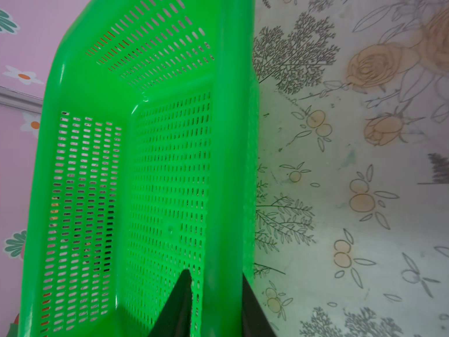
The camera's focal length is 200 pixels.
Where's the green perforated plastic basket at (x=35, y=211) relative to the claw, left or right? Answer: Left.
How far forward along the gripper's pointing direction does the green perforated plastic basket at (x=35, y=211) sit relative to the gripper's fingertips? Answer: Approx. 8.8 cm.
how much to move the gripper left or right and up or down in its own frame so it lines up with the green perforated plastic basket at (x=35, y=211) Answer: Left by 16.4 cm and down by 2.8 cm.
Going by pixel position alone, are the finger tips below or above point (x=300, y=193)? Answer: Below.
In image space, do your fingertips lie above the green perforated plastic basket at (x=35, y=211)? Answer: No.
